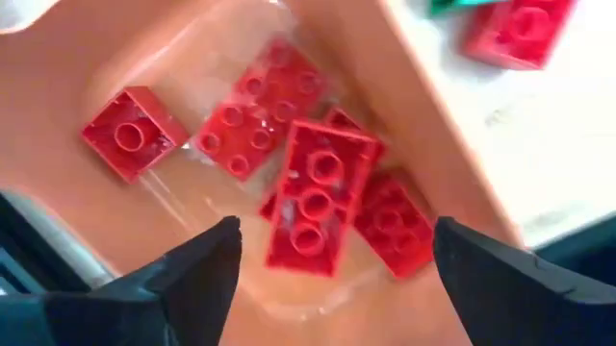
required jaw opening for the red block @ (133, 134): 3.5cm
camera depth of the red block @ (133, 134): 14.1cm
